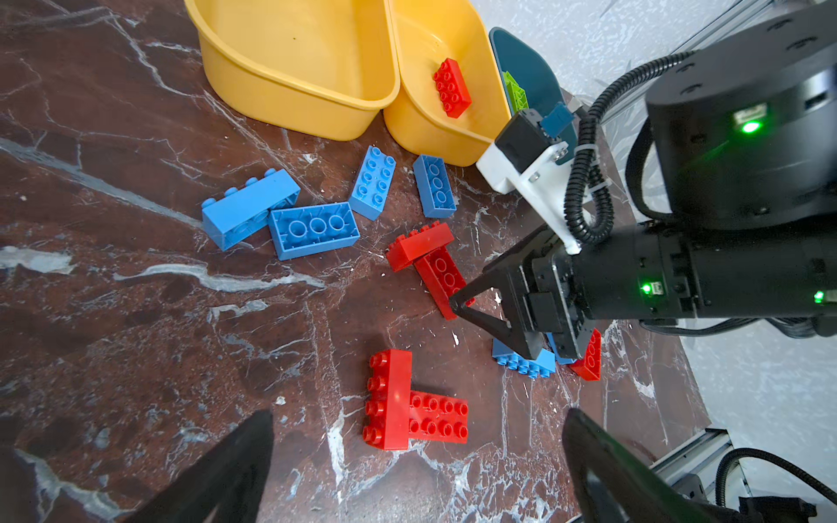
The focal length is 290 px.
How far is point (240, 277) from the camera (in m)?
0.21
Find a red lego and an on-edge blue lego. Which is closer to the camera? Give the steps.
Red lego: pixel (454, 95), depth: about 39.1 cm
On-edge blue lego: pixel (367, 200), depth: about 27.4 cm
Comparison: 27.4 < 39.1
Closer: on-edge blue lego
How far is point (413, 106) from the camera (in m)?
0.29
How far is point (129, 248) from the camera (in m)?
0.19
